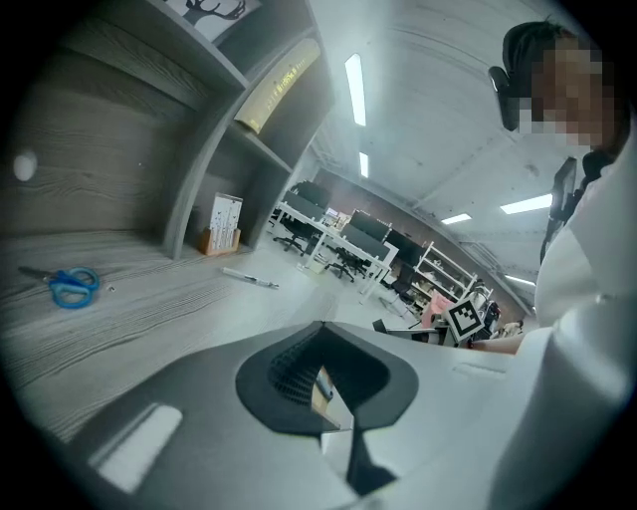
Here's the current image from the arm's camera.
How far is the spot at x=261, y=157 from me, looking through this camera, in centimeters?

About 37.4 cm

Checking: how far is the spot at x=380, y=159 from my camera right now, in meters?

About 3.123 m

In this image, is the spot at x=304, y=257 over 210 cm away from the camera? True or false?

True

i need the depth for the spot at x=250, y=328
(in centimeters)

About 20.8 cm

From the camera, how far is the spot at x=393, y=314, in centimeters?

About 275.0 cm

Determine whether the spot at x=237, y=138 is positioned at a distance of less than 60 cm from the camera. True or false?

True

